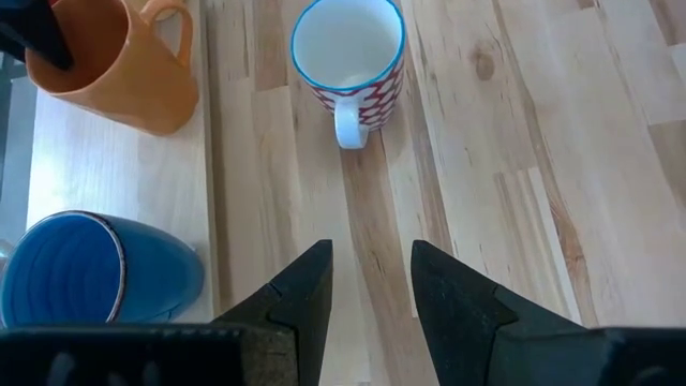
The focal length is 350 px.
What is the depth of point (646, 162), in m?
0.292
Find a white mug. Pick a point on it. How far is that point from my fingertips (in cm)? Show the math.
Where the fingertips would meet: at (377, 256), depth ~ 11.0 cm
White mug: at (348, 31), depth ~ 27.7 cm
Forward = object depth - fingertip depth = 27.7 - 11.0 = 16.7 cm
Right of the fingertips ~ -0.7 cm
Down from the fingertips ~ -15.1 cm
Distance = sqrt(forward**2 + right**2 + down**2) = sqrt(16.7**2 + (-0.7)**2 + (-15.1)**2) = 22.5 cm
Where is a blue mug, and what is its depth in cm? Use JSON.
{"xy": [101, 269], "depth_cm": 25.7}
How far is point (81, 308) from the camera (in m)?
0.242
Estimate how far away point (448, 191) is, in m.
0.317
